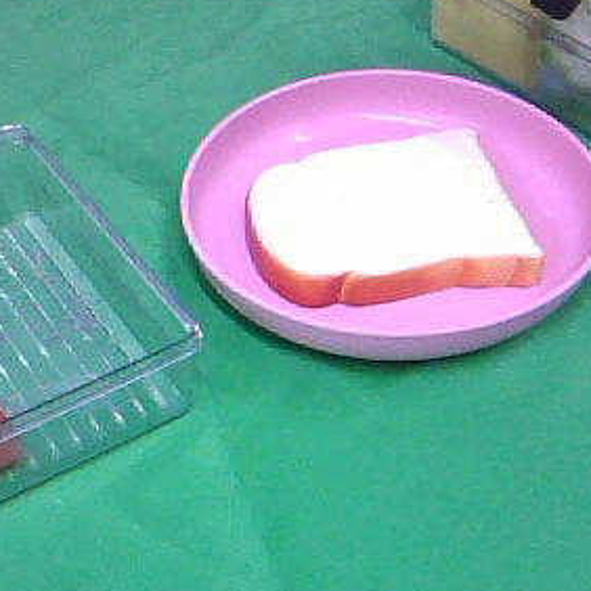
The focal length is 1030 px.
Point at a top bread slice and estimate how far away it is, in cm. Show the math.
Position in the image: (397, 219)
Edge pixels: (247, 235), (514, 204)
Span in pixels = √((514 − 247)² + (235 − 204)²) = 269 px
True span ≈ 13.2 cm
Depth = focal length × true span ÷ span in pixels = 1030 × 13.2 ÷ 269 = 50.5 cm
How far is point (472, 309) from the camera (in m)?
0.493
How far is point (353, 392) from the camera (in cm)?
47.1
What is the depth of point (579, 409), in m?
0.457
